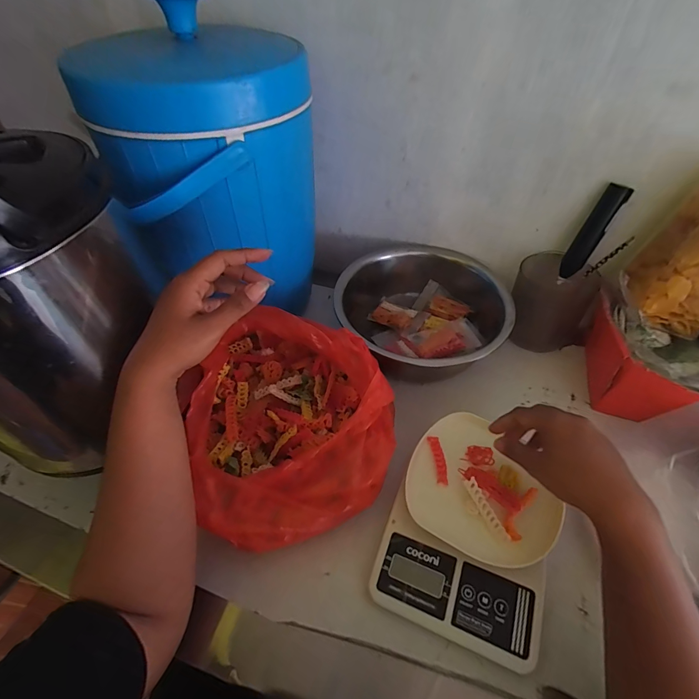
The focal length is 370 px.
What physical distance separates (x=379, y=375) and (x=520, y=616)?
26.3 cm

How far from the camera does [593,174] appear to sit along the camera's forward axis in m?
0.460

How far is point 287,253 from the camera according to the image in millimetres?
512

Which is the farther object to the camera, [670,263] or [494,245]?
[494,245]

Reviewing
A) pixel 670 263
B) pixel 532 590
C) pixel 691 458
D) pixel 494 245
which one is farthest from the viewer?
pixel 494 245

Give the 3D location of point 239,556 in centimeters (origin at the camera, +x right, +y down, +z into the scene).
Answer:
(-11.6, 21.8, 38.5)

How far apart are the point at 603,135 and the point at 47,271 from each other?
22.64 inches

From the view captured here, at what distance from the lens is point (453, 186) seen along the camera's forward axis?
20.85 inches

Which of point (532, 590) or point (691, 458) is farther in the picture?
point (532, 590)

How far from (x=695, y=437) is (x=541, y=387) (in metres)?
0.217

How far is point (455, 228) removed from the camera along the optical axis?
1.900ft

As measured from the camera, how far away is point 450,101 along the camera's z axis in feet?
1.495

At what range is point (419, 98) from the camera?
465 millimetres

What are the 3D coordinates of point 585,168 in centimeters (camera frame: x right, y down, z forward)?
(29.8, -22.9, 46.1)

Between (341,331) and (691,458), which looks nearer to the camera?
(691,458)

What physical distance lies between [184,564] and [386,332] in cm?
41.3

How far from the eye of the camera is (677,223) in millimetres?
426

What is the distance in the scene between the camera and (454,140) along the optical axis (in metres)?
0.485

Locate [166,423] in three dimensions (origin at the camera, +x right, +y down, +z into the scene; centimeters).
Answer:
(-15.7, 6.3, 31.2)

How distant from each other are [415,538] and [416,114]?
0.516 metres

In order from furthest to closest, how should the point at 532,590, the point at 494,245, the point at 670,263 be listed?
1. the point at 494,245
2. the point at 670,263
3. the point at 532,590

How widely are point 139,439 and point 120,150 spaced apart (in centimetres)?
29.0

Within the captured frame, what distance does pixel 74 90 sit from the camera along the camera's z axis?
360mm
